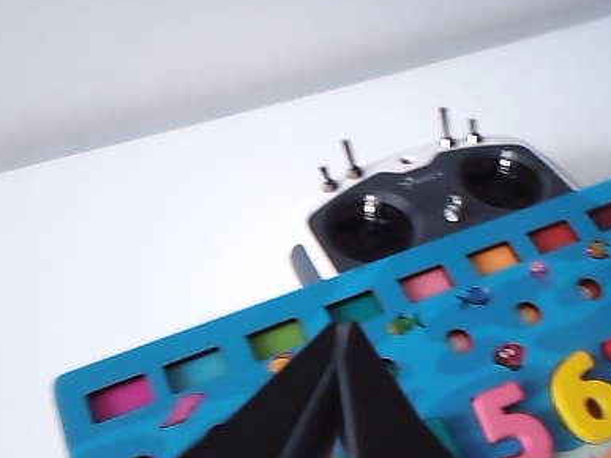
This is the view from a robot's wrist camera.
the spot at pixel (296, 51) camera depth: 57.4 centimetres.
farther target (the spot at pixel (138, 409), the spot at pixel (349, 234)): The spot at pixel (349, 234).
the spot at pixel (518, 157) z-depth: 44.4 centimetres.
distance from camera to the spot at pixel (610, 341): 34.6 centimetres.
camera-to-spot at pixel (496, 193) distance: 42.3 centimetres.
